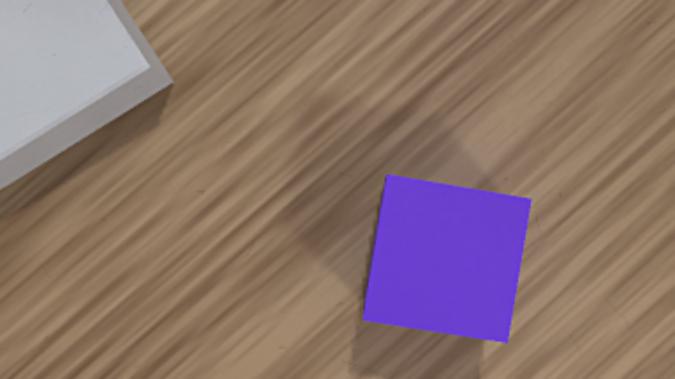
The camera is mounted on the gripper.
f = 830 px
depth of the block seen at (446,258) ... 23.7 cm
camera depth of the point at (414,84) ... 28.1 cm
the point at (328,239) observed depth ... 28.1 cm
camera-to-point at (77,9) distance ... 25.4 cm
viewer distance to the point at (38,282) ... 28.5 cm
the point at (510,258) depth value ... 23.6 cm
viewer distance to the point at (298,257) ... 28.1 cm
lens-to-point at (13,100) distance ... 25.4 cm
